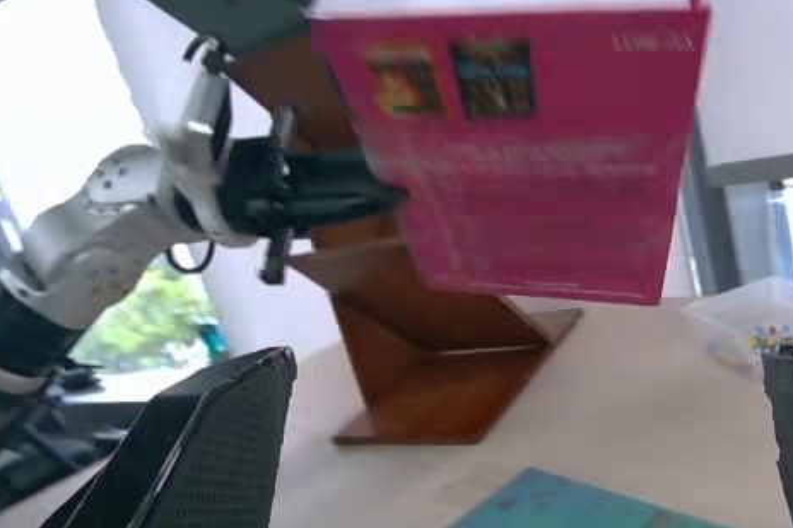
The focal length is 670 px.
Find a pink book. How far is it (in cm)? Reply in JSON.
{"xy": [522, 93], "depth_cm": 31.9}
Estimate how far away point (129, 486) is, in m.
0.064
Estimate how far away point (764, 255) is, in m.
0.971
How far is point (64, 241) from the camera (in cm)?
40.9
